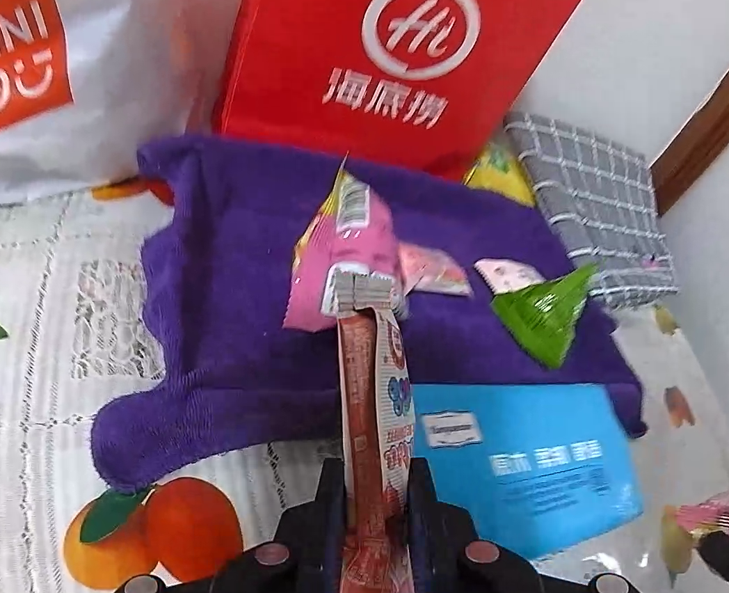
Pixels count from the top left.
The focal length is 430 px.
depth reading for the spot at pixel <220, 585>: 59 mm.
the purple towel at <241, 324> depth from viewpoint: 225 mm.
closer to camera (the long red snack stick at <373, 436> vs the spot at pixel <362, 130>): The long red snack stick at <373, 436>.
